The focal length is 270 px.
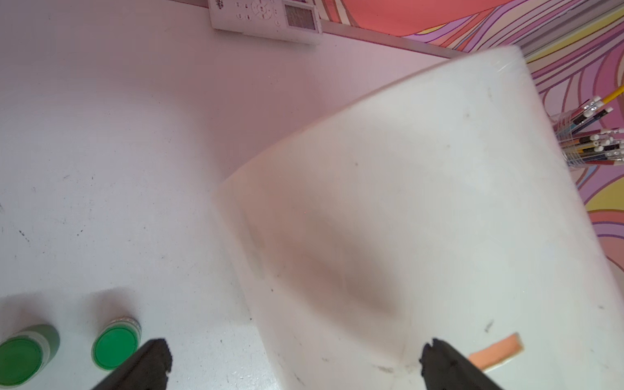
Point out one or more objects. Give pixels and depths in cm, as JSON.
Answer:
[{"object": "white remote", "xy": [263, 13], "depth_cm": 35.1}]

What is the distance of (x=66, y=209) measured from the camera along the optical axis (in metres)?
0.234

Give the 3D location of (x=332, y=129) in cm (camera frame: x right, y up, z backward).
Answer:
(0.8, 2.5, -11.4)

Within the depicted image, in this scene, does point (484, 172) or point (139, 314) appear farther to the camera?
point (139, 314)

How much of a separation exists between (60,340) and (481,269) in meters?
0.315

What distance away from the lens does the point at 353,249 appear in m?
0.111

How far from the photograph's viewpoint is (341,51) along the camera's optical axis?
43.0cm

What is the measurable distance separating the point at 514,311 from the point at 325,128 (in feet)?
0.337

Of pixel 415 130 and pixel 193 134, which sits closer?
pixel 415 130

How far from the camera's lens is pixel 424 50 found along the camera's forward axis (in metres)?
0.546

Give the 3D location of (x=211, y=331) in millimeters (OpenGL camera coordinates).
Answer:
(-105, -134, -276)

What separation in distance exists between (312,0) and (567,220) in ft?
1.326

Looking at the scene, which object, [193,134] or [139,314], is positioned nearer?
[139,314]

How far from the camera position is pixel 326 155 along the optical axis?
11.5cm

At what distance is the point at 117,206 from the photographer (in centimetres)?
25.3

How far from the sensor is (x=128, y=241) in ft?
0.829

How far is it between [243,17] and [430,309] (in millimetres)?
357

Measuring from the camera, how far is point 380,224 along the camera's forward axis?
0.113 m
